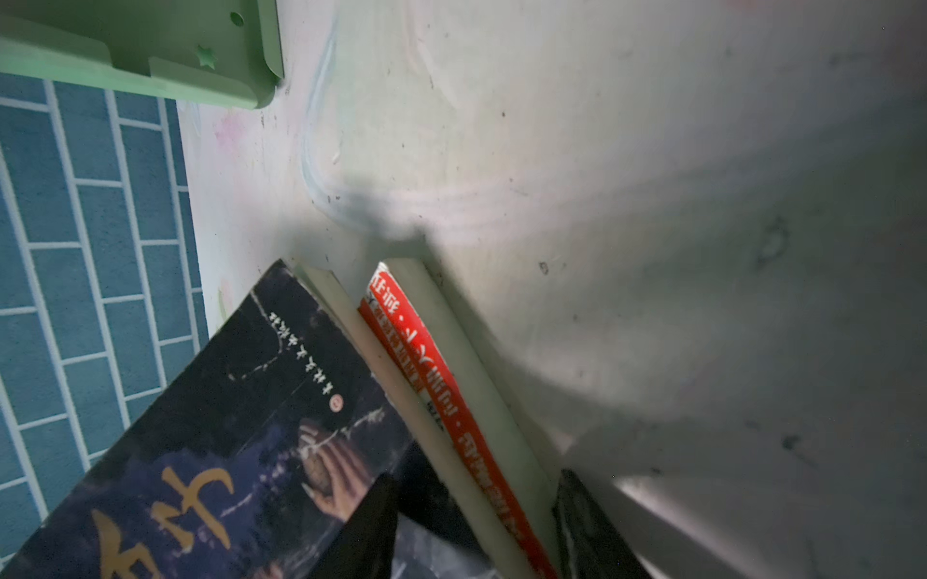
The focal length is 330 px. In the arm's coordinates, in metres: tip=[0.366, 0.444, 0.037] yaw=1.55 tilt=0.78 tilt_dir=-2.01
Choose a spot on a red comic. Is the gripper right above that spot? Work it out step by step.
Red comic: pixel (421, 360)
Where the gripper would land: (470, 486)
Gap right in the image ≈ -0.018 m
Gap up in the image ≈ 0.032 m
Image right, in the arm's axes = (cos(yaw), sin(yaw)) = (cos(1.55), sin(1.55)) = (0.021, 1.000)
Image up, in the arm's axes = (-sin(yaw), cos(yaw)) = (-1.000, 0.021)
Move = gap right * image right + gap up * image up = -0.018 * (0.021, 1.000) + 0.032 * (-1.000, 0.021) = (-0.032, -0.017) m
Target = tip + move = (0.366, 0.444) + (-0.032, -0.017) = (0.334, 0.427) m
Distance to move = sqrt((-0.032)^2 + (-0.017)^2) = 0.036 m
Lined up (within 0.02 m)? 0.036 >= 0.02, so no
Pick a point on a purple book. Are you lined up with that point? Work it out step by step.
Purple book: pixel (252, 401)
Where the gripper would land: (470, 486)
Gap right in the image ≈ -0.063 m
Gap up in the image ≈ 0.017 m
Image right, in the arm's axes = (cos(yaw), sin(yaw)) = (cos(1.55), sin(1.55)) = (0.021, 1.000)
Image up, in the arm's axes = (-sin(yaw), cos(yaw)) = (-1.000, 0.021)
Move = gap right * image right + gap up * image up = -0.063 * (0.021, 1.000) + 0.017 * (-1.000, 0.021) = (-0.018, -0.063) m
Target = tip + move = (0.366, 0.444) + (-0.018, -0.063) = (0.348, 0.381) m
Distance to move = sqrt((-0.018)^2 + (-0.063)^2) = 0.066 m
Lined up (within 0.02 m)? 0.066 >= 0.02, so no
